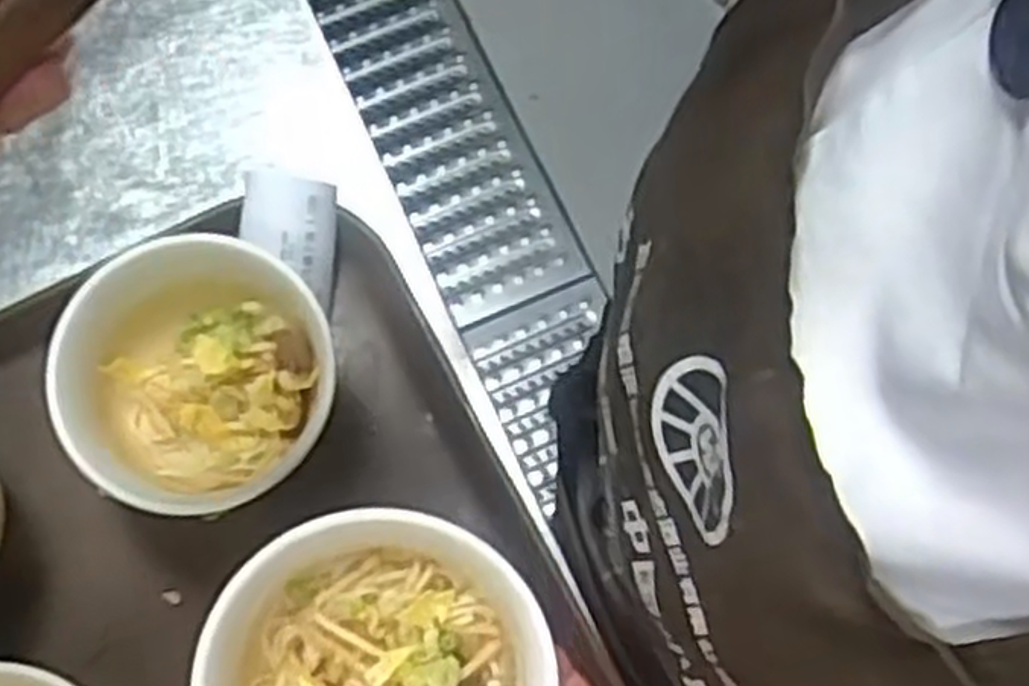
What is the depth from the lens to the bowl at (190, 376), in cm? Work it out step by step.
Edges: (45, 375), (337, 375)
Actual span parallel to the image plane ~ 14.1 cm
Span in pixels = 337 - 45 = 292 px
Focal length ~ 1120 px
Depth = focal length * actual span / span in pixels = 1120 * 14.1 / 292 = 54.1 cm
